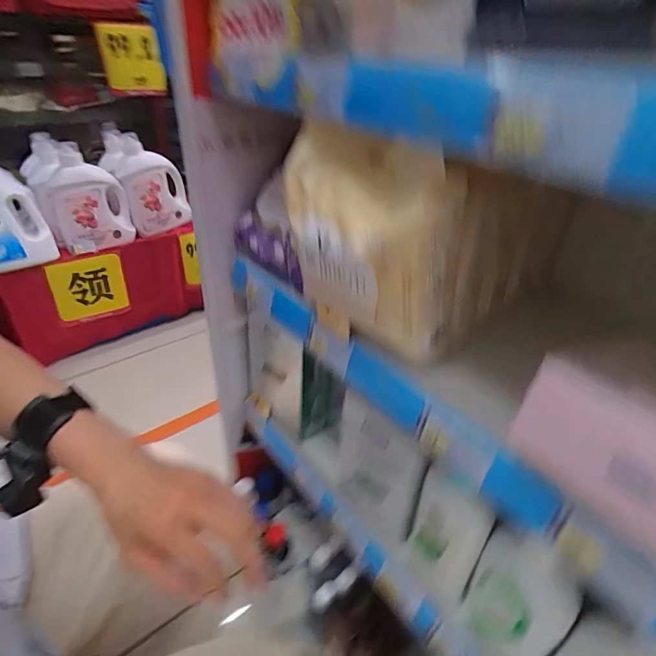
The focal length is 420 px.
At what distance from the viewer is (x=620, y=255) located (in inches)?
17.25

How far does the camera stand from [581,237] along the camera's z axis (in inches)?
17.25

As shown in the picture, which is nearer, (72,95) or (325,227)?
(325,227)

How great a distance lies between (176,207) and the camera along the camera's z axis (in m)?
1.465

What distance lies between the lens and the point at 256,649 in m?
0.600

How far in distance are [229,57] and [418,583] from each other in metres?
0.577

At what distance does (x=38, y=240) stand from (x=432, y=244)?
1305 millimetres

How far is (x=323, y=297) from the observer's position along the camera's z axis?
0.389 m

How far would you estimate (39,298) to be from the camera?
1255mm

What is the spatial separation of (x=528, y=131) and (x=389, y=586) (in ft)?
1.571

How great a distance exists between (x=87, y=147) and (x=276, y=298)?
1.369 metres

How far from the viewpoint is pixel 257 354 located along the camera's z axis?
622mm

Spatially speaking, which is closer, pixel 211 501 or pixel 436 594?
pixel 211 501

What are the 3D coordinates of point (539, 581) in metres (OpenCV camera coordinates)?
(0.165, 0.197, 0.329)

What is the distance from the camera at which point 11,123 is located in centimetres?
141.2

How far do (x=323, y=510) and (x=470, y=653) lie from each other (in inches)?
8.66

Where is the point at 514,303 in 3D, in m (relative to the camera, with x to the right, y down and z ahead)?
(0.207, -0.027, 0.469)

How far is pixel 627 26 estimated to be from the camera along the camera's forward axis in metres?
0.173

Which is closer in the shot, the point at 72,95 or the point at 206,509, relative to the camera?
the point at 206,509

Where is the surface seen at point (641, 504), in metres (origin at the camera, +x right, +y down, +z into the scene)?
(0.157, 0.088, 0.213)

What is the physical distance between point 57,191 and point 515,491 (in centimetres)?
145.7

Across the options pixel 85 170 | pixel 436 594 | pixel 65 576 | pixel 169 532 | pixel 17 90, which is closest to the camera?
pixel 169 532

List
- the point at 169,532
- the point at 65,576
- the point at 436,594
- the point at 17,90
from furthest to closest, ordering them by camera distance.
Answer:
the point at 17,90, the point at 65,576, the point at 436,594, the point at 169,532
